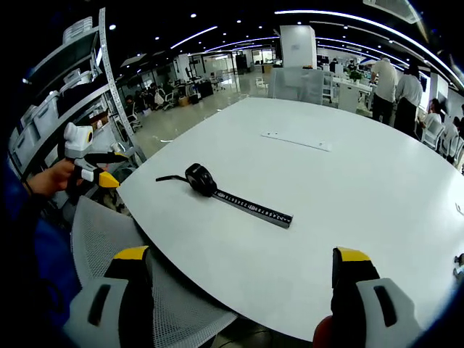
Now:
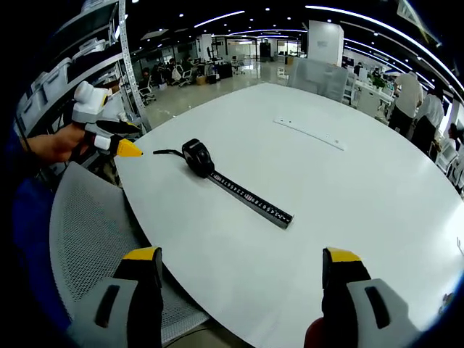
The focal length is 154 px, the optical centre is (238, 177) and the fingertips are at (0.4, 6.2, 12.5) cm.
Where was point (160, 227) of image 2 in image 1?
[177, 245]
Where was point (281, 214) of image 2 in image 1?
[282, 216]
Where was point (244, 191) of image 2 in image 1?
[247, 202]
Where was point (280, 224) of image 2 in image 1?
[282, 225]
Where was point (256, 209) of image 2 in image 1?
[260, 217]
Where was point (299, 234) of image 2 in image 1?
[302, 232]
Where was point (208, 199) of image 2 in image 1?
[214, 214]
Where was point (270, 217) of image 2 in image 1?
[273, 221]
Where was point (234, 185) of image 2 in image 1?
[238, 199]
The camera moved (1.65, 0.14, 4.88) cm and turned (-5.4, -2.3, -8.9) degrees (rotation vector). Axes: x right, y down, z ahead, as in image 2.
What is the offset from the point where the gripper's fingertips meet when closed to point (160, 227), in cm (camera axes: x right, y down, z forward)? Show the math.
Match in image 1: (177, 245)
Lens distortion: large, but it mostly cancels out here
Without the rotation = (177, 245) rotated by (5.4, 2.3, 8.9) degrees = (178, 218)
Parallax in x = 178 - 160 = 18 px
Pixels from centre = 178 - 238 = -60 px
Depth = (focal length × move right - pixels from centre × move ahead) / parallax = (154 × 1.65 - (-60) × 4.88) / 18 = (254.1 - (-292.8)) / 18 = 546.9 / 18 = 30.4 cm
Right of the camera ≈ -17.5 cm
Down from the camera ≈ 11.2 cm
Offset = (right, down, depth) - fingertips = (-17.5, 11.2, 30.4) - (0.4, 6.2, 12.5) = (-17.9, 5.0, 17.9) cm
Would the fingertips close on that exact spot? no
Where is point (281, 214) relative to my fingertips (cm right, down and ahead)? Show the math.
Match in image 1: (282, 216)
Lens distortion: small
Without the rotation = (282, 216) rotated by (5.4, 2.3, 8.9) degrees = (282, 208)
Parallax in y = 208 - 214 = -6 px, too small to triangulate
Estimated depth ≈ 28.7 cm
Right of the camera ≈ 8.5 cm
Down from the camera ≈ 7.1 cm
Offset = (right, down, depth) - fingertips = (8.5, 7.1, 28.7) - (0.4, 6.2, 12.5) = (8.1, 0.9, 16.2) cm
Would the fingertips close on that exact spot? no
